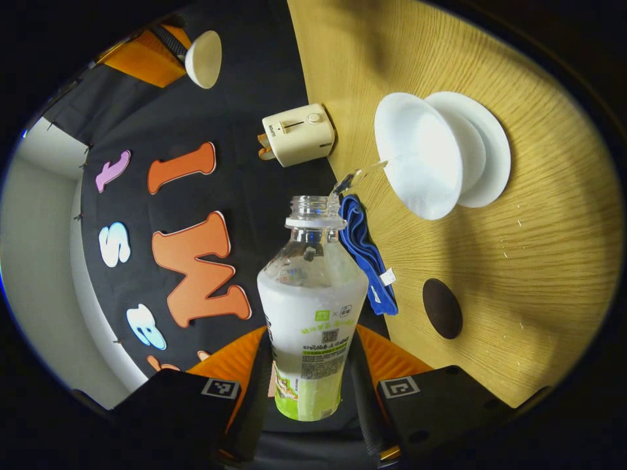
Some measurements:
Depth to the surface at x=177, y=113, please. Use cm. ~51.7cm
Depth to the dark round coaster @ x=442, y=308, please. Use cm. ~21.1cm
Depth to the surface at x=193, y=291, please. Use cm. ~54.7cm
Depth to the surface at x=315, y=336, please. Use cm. ~8.9cm
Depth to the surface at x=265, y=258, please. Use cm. ~58.4cm
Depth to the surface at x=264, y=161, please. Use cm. ~61.4cm
